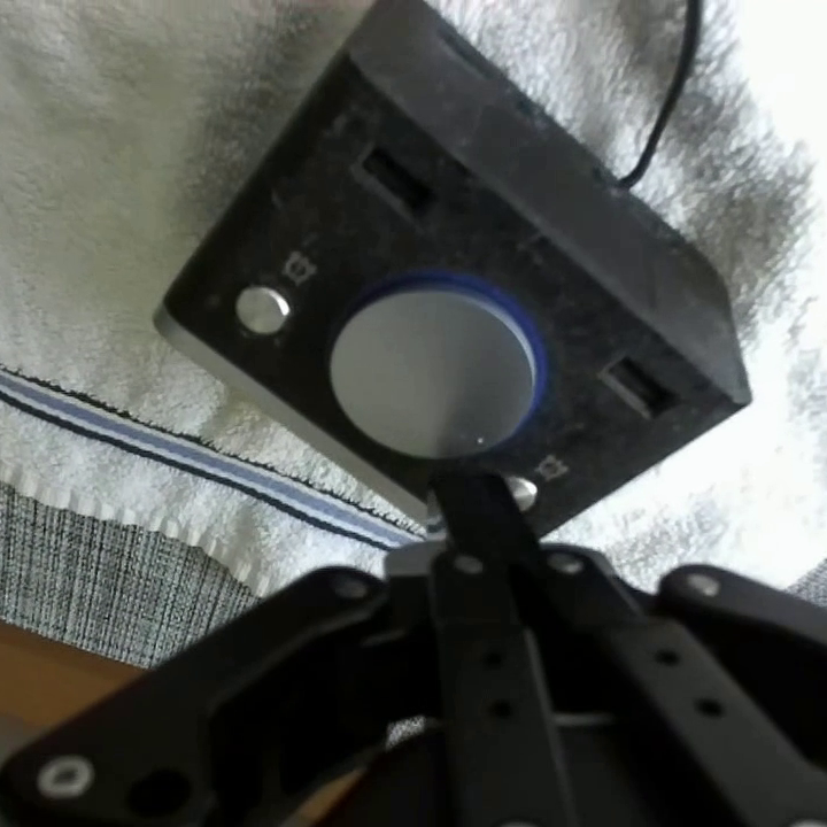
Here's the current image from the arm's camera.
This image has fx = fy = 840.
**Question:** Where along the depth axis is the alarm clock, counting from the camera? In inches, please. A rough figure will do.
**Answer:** 6

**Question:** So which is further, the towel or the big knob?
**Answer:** towel

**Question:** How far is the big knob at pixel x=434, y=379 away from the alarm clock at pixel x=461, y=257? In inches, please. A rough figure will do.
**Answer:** 1

